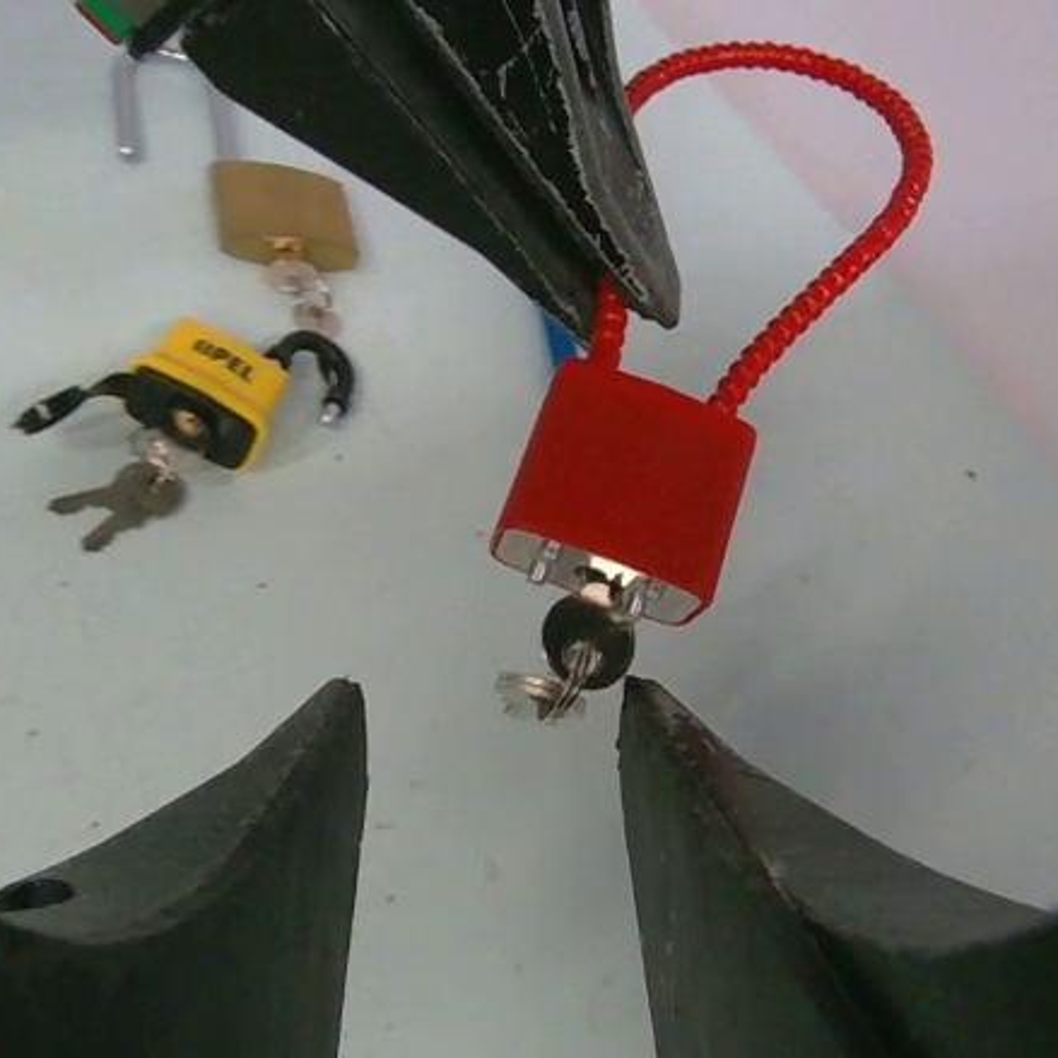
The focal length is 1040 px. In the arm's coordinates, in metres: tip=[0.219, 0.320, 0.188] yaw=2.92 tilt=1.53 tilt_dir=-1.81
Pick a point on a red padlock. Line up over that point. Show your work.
Red padlock: pixel (632, 475)
Where the gripper would land: (251, 1003)
Gap right in the picture ≈ 0.012 m
Gap up in the picture ≈ 0.026 m
Picture right, in the arm's axes = (cos(yaw), sin(yaw)) = (cos(2.92), sin(2.92)) = (-0.976, 0.220)
Picture up, in the arm's axes = (-sin(yaw), cos(yaw)) = (-0.220, -0.976)
Move = gap right × picture right + gap up × picture up = 0.012 × (-0.976, 0.220) + 0.026 × (-0.220, -0.976) = (-0.017, -0.023) m
Goal = tip + move = (0.219, 0.320) + (-0.017, -0.023) = (0.202, 0.297) m
Length of the move = √((-0.017)² + (-0.023)²) = 0.029 m
Lined up to begin with (within 0.02 m)? 0.029 ≥ 0.02, so no
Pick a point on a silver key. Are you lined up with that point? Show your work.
Silver key: pixel (143, 495)
Where the gripper would land: (251, 1003)
Gap right in the picture ≈ -0.059 m
Gap up in the picture ≈ 0.153 m
Picture right, in the arm's axes = (cos(yaw), sin(yaw)) = (cos(2.92), sin(2.92)) = (-0.976, 0.220)
Picture up, in the arm's axes = (-sin(yaw), cos(yaw)) = (-0.220, -0.976)
Move = gap right × picture right + gap up × picture up = -0.059 × (-0.976, 0.220) + 0.153 × (-0.220, -0.976) = (0.024, -0.162) m
Goal = tip + move = (0.219, 0.320) + (0.024, -0.162) = (0.243, 0.158) m
Length of the move = √(0.024² + (-0.162)²) = 0.164 m
Lined up (within 0.02 m)? 0.164 ≥ 0.02, so no
